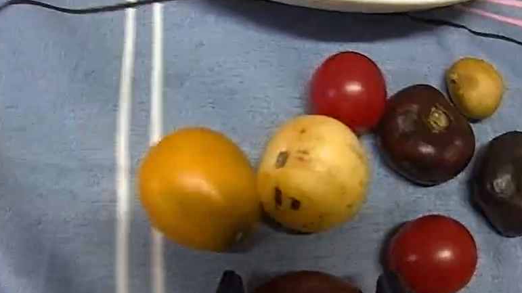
Query: Suppose the robot spins its wrist half a turn around the camera's viewing axis. Would the red fruit located at (347, 88) then appear left or right of the yellow fruit located at (197, 181)?
[A] right
[B] left
Result: B
Query: Poking the red fruit located at (347, 88) so it moves away from the image's vertical centre line: left or right side?
[A] left
[B] right
Result: A
